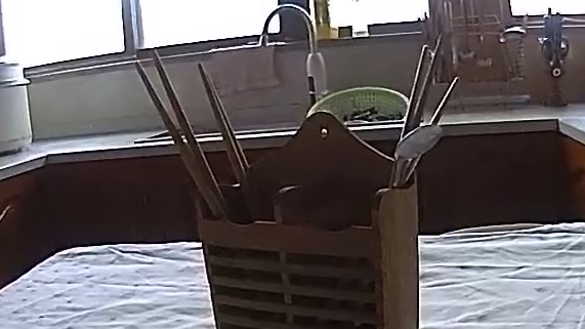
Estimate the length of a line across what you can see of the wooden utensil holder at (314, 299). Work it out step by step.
Actual size: about 15.7 cm
Edge pixels: (215, 317), (418, 285)
Size in pixels = sqrt((418 - 215)^2 + (317 - 285)^2) = 206 px
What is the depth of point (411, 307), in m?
0.447
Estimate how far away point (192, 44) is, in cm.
239.5
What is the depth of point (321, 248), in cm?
42.3
